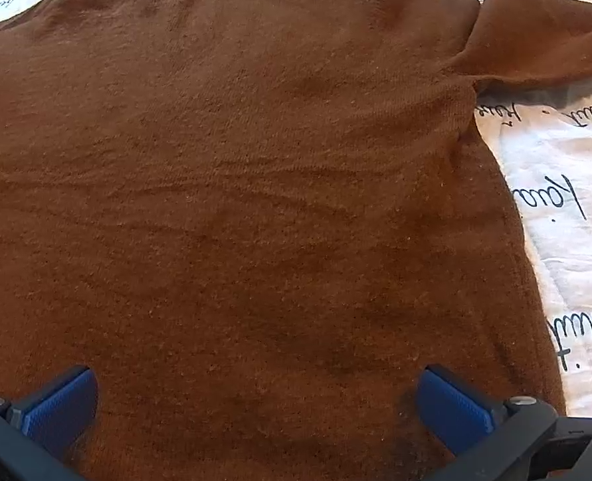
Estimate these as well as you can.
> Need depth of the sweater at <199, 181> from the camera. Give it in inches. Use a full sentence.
The z-distance from the camera to the sweater at <199, 181> is 8.4 in.
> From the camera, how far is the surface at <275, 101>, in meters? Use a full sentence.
The distance from the camera to the surface at <275, 101> is 0.249 m.
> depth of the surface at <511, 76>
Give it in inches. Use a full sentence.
The depth of the surface at <511, 76> is 9.9 in.
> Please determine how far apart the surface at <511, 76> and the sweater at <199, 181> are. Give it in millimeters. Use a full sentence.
The actual distance between the surface at <511, 76> and the sweater at <199, 181> is close to 180 mm.
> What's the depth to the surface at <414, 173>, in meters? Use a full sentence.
The depth of the surface at <414, 173> is 0.203 m.
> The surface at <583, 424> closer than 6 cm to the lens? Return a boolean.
false
